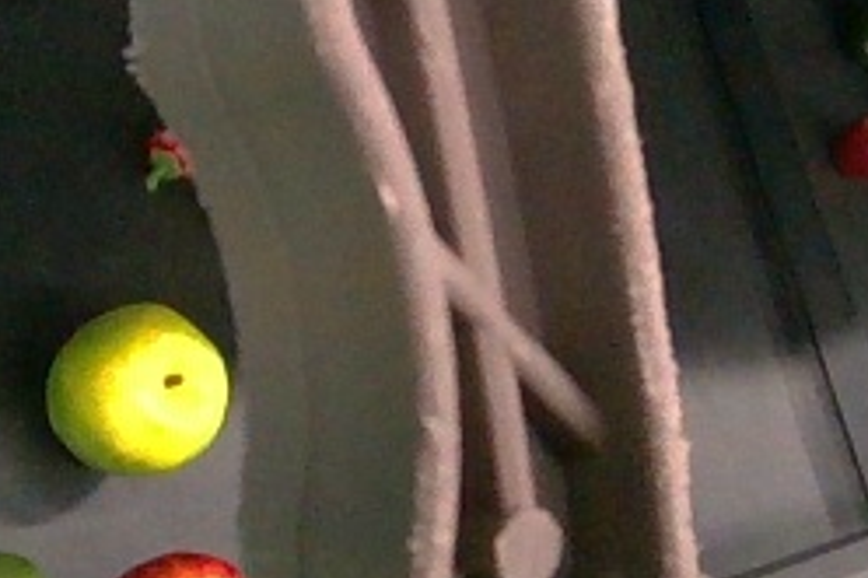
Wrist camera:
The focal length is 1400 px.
* **true width of the green apple @ (134, 383) (millimetres):** 78
* **sensor-to-green apple @ (134, 383) distance (millimetres):** 625
